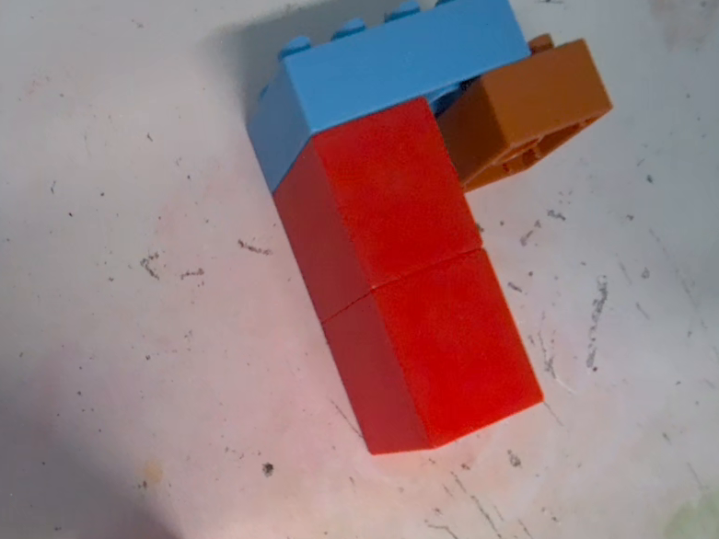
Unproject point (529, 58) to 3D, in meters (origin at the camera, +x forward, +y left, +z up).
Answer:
(0.192, -0.037, 0.047)

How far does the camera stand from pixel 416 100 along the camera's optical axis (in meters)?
0.177

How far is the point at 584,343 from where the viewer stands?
21.9 centimetres

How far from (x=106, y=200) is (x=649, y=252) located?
0.168 metres

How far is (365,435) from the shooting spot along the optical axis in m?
0.178

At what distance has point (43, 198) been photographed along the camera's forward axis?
0.161 m

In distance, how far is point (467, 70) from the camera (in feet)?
0.604

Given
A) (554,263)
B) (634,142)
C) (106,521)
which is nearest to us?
(106,521)

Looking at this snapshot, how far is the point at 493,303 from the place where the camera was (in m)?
0.170

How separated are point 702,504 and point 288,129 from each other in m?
0.163

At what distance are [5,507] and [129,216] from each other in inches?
3.24

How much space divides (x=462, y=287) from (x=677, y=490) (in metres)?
0.103

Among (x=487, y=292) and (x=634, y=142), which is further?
(x=634, y=142)

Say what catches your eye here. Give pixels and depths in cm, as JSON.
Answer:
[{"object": "brown brick", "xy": [527, 108], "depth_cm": 18.9}]

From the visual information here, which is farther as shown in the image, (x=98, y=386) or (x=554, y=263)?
(x=554, y=263)

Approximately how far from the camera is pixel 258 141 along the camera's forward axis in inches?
7.30

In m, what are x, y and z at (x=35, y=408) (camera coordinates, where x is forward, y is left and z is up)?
(0.144, 0.083, -0.032)

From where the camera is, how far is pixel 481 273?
171 mm
